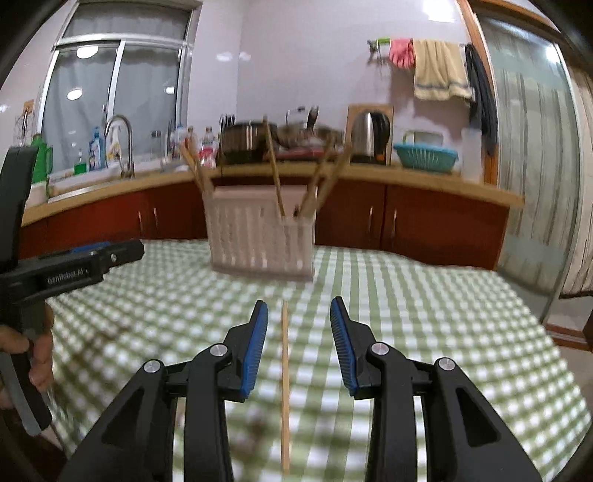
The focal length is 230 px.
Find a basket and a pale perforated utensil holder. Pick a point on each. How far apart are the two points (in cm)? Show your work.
Basket: at (414, 156), depth ≈ 75.2 cm
Pale perforated utensil holder: at (250, 238), depth ≈ 34.9 cm
Difference in the image plane ≈ 63.3 cm
Depth difference = 75.2 - 34.9 = 40.3 cm
Straight-line distance = √(difference in the image plane² + depth difference²) = √(63.3² + 40.3²) = 75.0 cm
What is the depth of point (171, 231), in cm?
81.2
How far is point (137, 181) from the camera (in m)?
0.63
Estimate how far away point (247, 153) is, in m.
1.02
